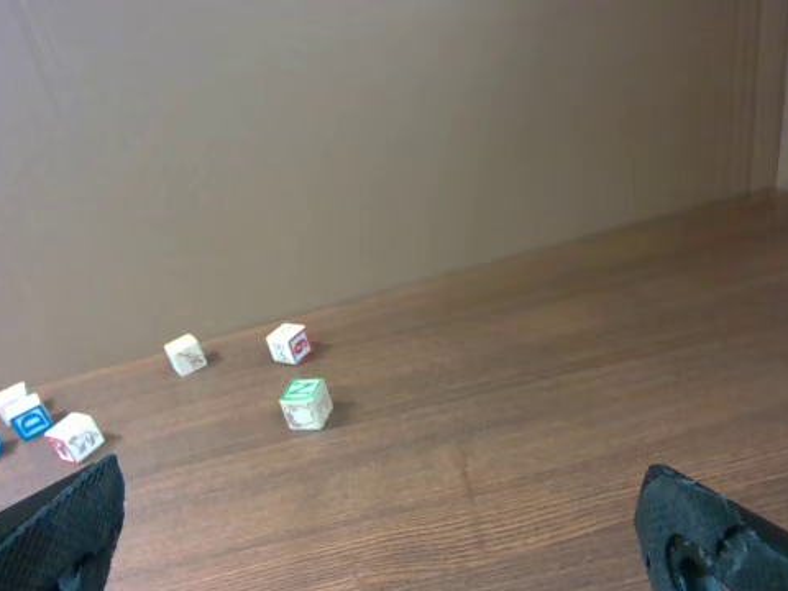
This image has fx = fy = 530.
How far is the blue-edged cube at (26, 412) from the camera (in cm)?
53.0
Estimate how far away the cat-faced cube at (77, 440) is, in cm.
46.5
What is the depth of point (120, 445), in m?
0.471
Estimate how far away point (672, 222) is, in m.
0.616
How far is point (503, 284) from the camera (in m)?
0.575
